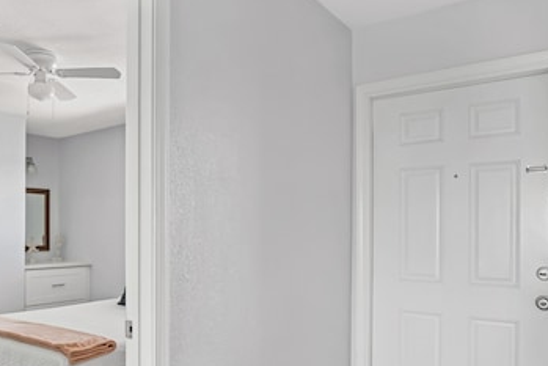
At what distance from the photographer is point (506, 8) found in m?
2.77

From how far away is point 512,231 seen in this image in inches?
107

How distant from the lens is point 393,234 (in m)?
3.01

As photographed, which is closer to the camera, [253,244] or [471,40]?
[253,244]

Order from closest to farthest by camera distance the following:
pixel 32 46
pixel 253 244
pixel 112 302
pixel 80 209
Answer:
pixel 253 244
pixel 32 46
pixel 112 302
pixel 80 209

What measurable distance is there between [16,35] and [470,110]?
2.58 metres

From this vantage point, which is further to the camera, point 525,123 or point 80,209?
point 80,209

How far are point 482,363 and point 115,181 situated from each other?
426 centimetres

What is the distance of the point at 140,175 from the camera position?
65.4 inches

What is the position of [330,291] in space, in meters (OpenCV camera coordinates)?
(0.29, 0.58, 2.82)

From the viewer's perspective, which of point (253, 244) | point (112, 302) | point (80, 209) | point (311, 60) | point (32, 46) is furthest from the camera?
point (80, 209)

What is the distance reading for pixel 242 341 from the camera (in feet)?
6.81

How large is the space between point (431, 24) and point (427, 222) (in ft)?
3.45

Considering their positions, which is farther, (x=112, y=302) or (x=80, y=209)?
(x=80, y=209)

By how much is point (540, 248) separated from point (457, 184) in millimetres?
490

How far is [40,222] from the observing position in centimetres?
606

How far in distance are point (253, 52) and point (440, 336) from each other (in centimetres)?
179

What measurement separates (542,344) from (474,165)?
920 millimetres

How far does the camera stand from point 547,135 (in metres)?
2.68

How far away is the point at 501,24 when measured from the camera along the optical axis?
2.78m

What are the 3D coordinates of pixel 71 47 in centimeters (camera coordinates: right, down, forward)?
(-130, -86, 330)

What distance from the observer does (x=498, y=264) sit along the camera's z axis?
275cm

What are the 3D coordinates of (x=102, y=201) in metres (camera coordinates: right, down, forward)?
(-1.98, 0.22, 5.88)
